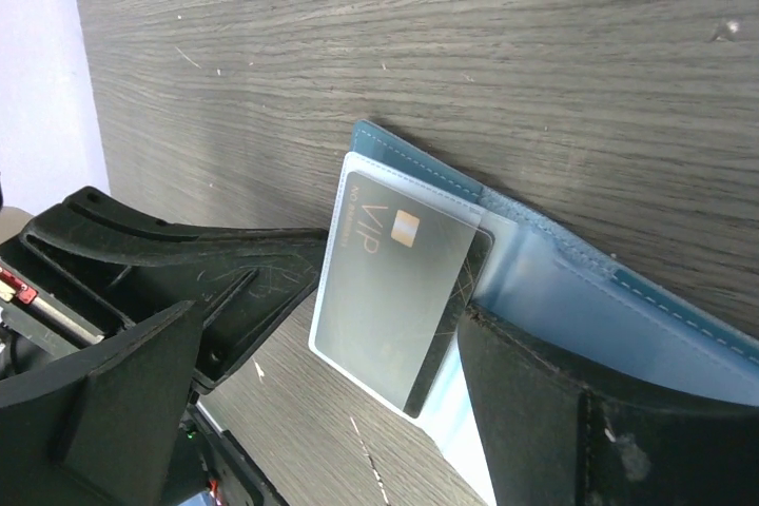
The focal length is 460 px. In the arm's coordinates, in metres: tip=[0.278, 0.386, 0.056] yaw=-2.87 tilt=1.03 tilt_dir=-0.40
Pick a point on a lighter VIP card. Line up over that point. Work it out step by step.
Lighter VIP card: pixel (407, 253)
Going straight down, the gripper lands at: (379, 296)
Gap right in the image: about 0.011 m
Gap up in the image: about 0.019 m
Image right, in the arm's axes = (cos(yaw), sin(yaw)) = (cos(-2.87), sin(-2.87)) = (-0.963, -0.268)
Image up, in the arm's axes = (-sin(yaw), cos(yaw)) = (0.268, -0.963)
Move = gap right * image right + gap up * image up = 0.011 * (-0.963, -0.268) + 0.019 * (0.268, -0.963) = (-0.006, -0.021) m
Goal = tip + move = (0.278, 0.386) + (-0.006, -0.021) = (0.272, 0.365) m
Distance to move = sqrt((-0.006)^2 + (-0.021)^2) = 0.022 m
Lined up to begin with (within 0.02 m)? 0.022 >= 0.02, so no
